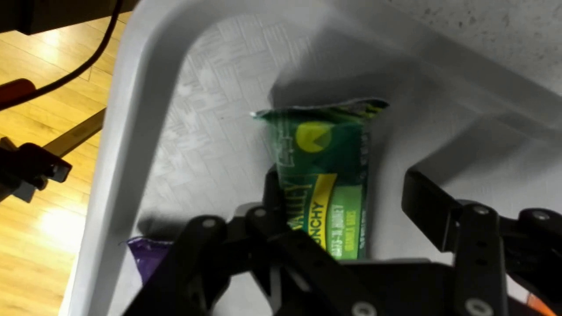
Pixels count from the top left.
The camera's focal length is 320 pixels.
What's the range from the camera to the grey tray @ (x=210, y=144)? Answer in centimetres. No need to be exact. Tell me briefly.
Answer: The estimated depth of the grey tray @ (x=210, y=144) from the camera is 16cm.
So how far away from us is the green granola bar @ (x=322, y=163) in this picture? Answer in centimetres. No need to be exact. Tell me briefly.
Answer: The depth of the green granola bar @ (x=322, y=163) is 14cm.
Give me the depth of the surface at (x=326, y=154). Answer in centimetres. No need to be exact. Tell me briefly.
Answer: The distance between the lens and the surface at (x=326, y=154) is 13cm.
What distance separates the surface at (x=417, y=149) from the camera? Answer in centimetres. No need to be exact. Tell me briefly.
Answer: The camera is separated from the surface at (x=417, y=149) by 15cm.
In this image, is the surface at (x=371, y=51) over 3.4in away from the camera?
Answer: yes
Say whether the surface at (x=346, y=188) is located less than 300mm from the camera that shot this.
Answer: yes
